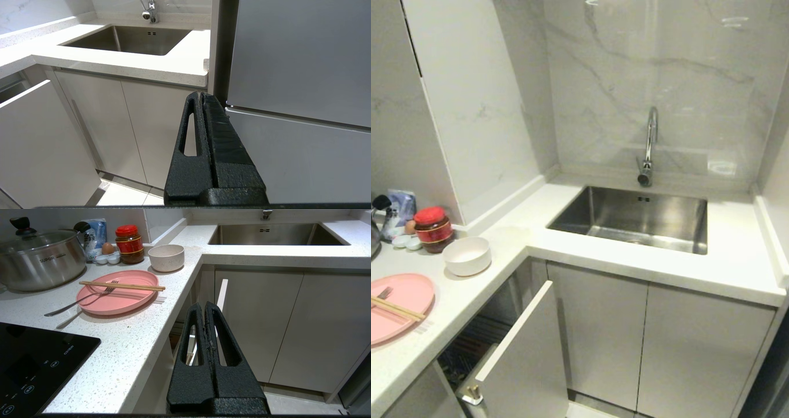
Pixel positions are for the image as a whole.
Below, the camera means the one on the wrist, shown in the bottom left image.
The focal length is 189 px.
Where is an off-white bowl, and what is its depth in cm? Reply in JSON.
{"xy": [166, 257], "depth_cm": 55.7}
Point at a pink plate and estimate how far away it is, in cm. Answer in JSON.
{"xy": [117, 293], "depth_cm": 49.4}
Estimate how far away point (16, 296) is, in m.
0.543
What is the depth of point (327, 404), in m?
1.072
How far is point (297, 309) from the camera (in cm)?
76.0
